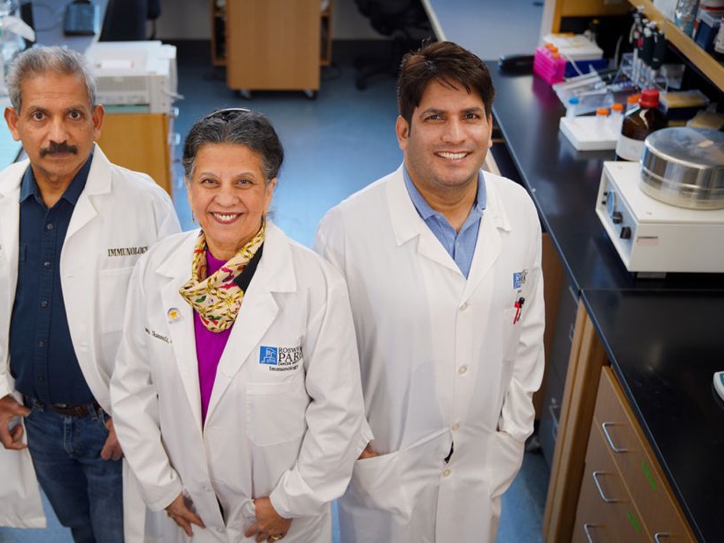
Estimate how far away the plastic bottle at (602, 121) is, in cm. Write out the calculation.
Endpoints: (603, 107), (601, 135)
True size: about 10.2 cm
Size in the image = sqrt((603 - 601)^2 + (135 - 107)^2) = 28 px
Focal length: about 940 px
Distance = focal length * true size / size in the image = 940 * 10.2 / 28 = 342.4 cm
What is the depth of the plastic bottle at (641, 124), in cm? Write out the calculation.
Endpoints: (659, 94), (615, 153)
True size: about 23.8 cm
Size in the image = sqrt((659 - 615)^2 + (153 - 94)^2) = 74 px
Distance = focal length * true size / size in the image = 940 * 23.8 / 74 = 302.3 cm
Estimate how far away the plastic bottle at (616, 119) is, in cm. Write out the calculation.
Endpoints: (619, 102), (612, 135)
True size: about 11.9 cm
Size in the image = sqrt((619 - 612)^2 + (135 - 102)^2) = 34 px
Distance = focal length * true size / size in the image = 940 * 11.9 / 34 = 329.0 cm
